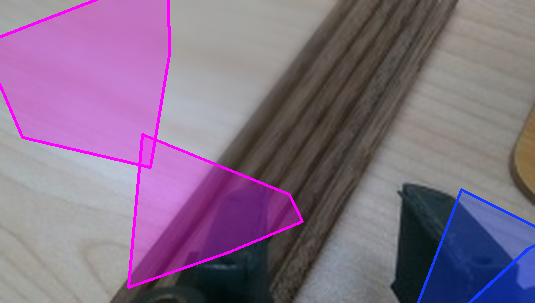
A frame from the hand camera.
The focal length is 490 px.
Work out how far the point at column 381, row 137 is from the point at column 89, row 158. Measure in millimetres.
86 mm
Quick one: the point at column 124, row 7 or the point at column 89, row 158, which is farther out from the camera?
the point at column 124, row 7
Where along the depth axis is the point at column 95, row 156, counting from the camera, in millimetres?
147 mm
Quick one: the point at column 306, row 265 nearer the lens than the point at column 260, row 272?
no
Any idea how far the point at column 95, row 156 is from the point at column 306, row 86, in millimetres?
66 mm
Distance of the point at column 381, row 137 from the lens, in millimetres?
141 mm
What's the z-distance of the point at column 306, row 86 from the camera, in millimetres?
149 mm
